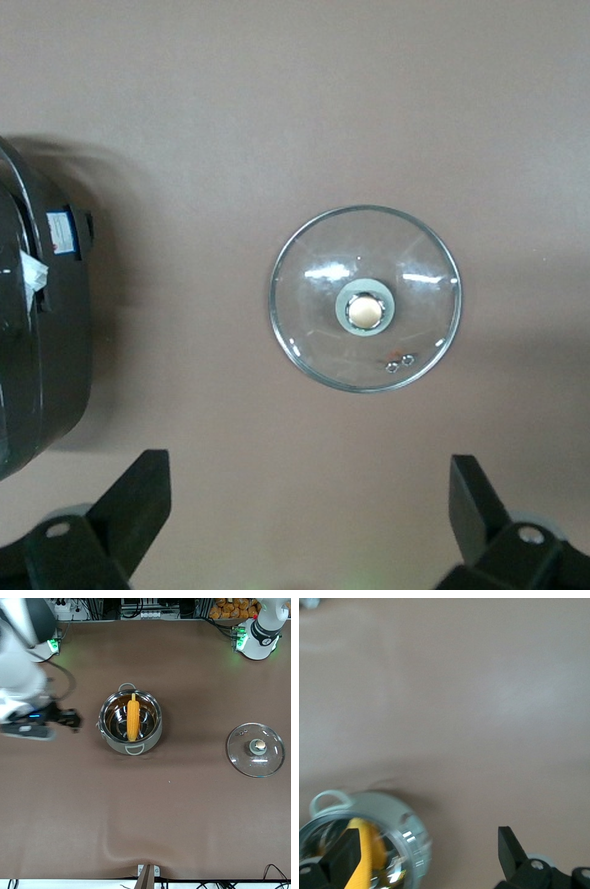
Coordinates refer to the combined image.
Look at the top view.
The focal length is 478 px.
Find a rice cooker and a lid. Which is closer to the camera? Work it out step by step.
Rice cooker: at (5, 332), depth ≈ 45.2 cm
Lid: at (365, 301), depth ≈ 54.7 cm
Comparison: 45.2 < 54.7
Closer to the camera: rice cooker
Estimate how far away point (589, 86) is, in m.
0.55
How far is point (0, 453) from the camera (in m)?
0.46
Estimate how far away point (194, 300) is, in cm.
61.2
